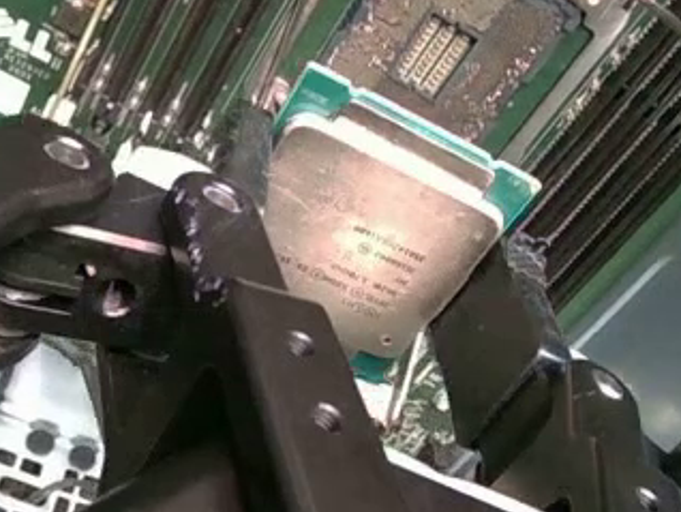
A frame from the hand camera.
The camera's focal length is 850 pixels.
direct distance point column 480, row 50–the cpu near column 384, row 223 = 0.092 m
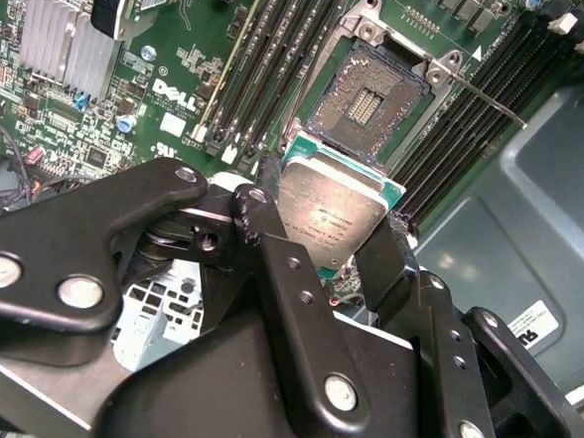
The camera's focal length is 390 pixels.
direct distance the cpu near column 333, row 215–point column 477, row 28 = 0.139 m
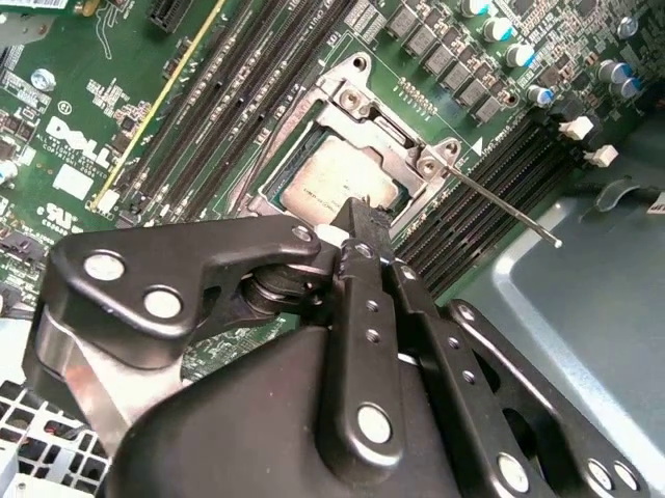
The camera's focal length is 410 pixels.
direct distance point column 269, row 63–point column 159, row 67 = 0.043 m
